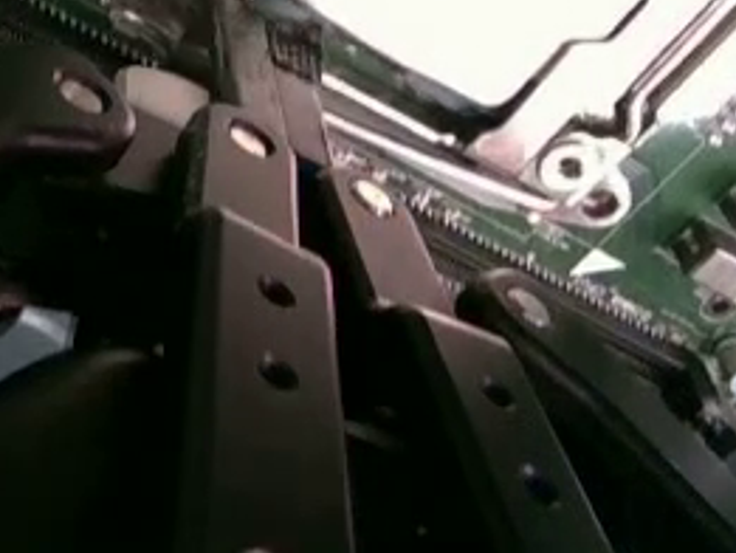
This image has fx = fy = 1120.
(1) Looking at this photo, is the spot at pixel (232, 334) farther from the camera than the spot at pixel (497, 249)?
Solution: no
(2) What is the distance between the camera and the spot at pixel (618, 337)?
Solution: 19.8 cm, roughly.
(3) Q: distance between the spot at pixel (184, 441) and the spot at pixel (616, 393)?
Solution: 5.4 cm or so.
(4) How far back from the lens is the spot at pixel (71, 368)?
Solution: Depth: 8.5 cm.
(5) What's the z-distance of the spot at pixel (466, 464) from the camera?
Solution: 8.8 cm from the camera.
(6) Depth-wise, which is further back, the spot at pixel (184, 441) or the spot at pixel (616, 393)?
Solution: The more distant is the spot at pixel (616, 393).
